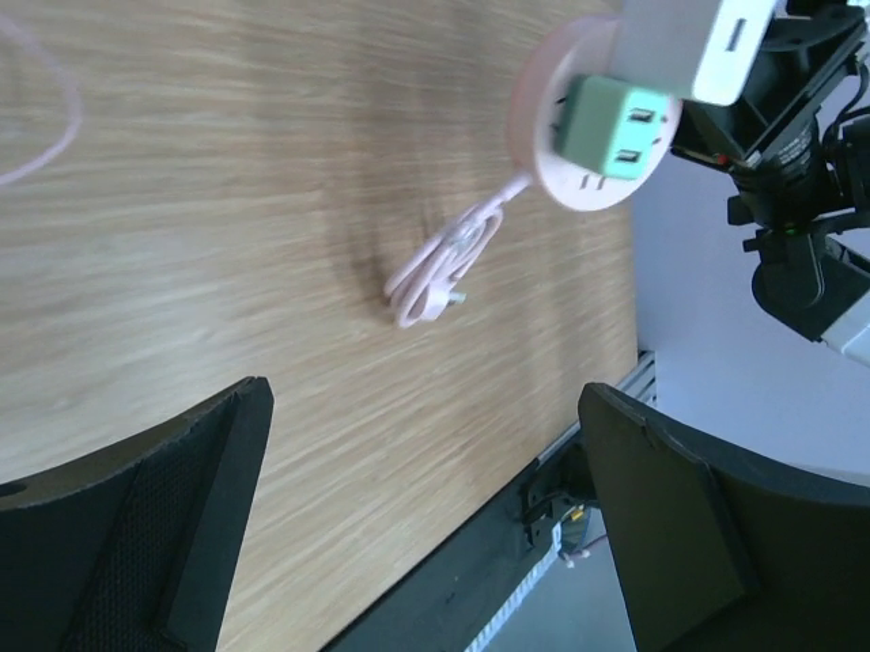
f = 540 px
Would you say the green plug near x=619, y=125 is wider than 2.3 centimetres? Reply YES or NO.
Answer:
YES
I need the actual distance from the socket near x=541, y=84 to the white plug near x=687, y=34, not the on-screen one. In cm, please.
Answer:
6.5 centimetres
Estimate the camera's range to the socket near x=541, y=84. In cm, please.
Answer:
25.8 centimetres
